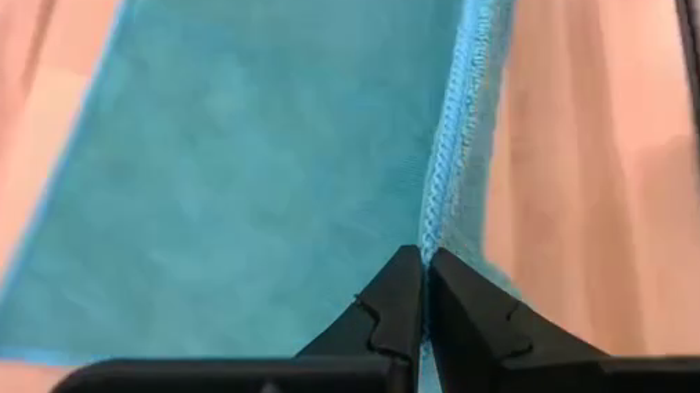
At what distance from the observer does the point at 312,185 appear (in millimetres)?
201

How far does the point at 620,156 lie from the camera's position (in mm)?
251

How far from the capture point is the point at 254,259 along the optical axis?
0.616 feet

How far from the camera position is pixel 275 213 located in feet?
0.639

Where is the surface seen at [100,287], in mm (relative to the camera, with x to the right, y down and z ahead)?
(-93, 34, 173)

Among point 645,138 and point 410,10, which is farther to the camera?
point 645,138

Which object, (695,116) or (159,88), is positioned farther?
(695,116)

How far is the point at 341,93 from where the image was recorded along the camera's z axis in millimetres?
215

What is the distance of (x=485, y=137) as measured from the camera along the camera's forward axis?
9.11 inches

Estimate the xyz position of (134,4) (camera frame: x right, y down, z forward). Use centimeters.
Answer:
(-9.5, -8.5, 20.2)

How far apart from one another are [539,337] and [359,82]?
6.89 inches

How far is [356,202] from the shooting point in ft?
0.670

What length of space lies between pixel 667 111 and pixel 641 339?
0.147m

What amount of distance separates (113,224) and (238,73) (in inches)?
3.23

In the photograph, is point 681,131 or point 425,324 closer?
point 425,324

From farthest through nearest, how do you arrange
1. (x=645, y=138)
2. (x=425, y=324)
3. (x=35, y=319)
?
(x=645, y=138) > (x=35, y=319) > (x=425, y=324)

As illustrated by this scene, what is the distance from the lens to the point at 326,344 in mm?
62

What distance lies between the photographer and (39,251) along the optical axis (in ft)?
0.564

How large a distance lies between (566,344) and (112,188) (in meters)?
0.175

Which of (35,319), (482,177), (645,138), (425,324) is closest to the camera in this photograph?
(425,324)

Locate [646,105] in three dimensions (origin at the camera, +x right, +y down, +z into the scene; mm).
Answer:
(187, -57, 266)

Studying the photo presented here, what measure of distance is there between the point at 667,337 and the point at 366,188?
0.606 feet

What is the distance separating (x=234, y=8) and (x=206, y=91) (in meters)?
0.045
